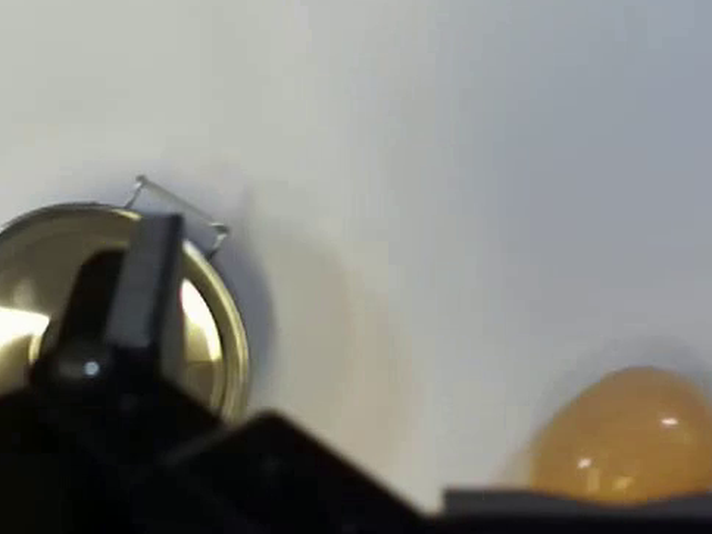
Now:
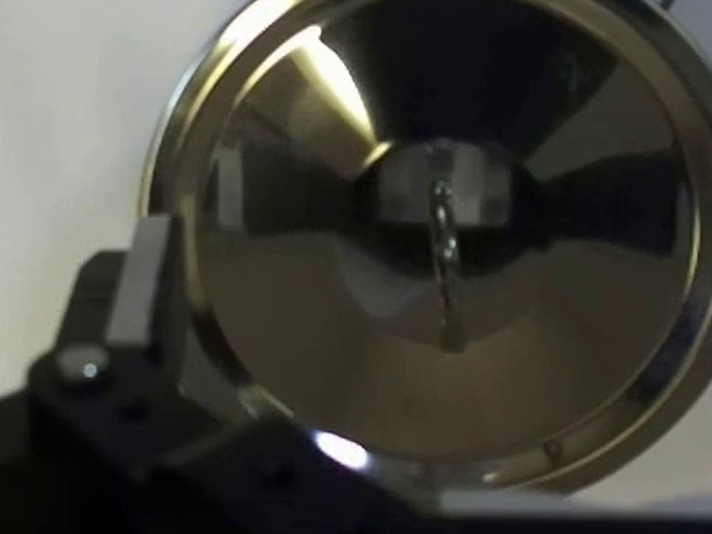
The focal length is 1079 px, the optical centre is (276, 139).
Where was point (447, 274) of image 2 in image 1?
hidden
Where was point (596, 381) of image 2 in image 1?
hidden
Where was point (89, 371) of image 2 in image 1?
on the gripper
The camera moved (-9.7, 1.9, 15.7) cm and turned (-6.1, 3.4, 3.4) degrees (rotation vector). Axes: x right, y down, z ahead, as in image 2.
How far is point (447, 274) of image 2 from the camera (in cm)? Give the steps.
Same point in image 1: hidden, so can't triangulate
Depth ≈ 17.4 cm
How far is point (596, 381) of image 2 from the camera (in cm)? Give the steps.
Same point in image 1: hidden, so can't triangulate
Depth ≈ 17.8 cm
